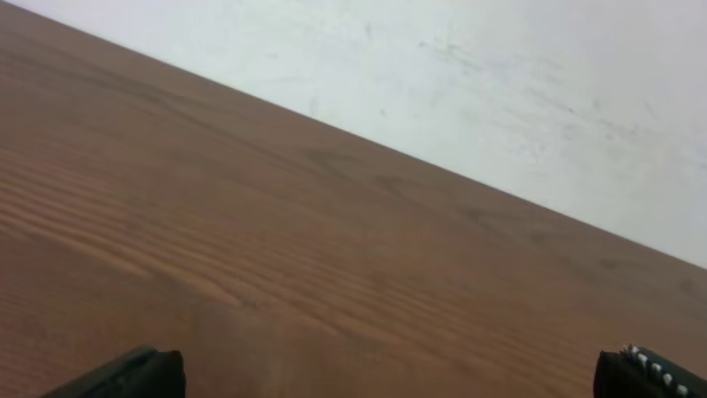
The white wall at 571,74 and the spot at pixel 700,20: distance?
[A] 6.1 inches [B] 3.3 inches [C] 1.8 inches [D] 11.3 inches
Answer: A
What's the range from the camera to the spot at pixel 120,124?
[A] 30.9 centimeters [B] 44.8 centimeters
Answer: B
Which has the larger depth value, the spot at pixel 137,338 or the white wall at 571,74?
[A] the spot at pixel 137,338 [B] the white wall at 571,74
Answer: B
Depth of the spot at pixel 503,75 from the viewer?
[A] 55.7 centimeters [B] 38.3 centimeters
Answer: A
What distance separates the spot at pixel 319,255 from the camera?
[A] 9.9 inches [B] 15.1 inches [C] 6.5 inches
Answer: B
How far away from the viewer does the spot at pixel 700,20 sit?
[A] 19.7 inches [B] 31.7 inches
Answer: A
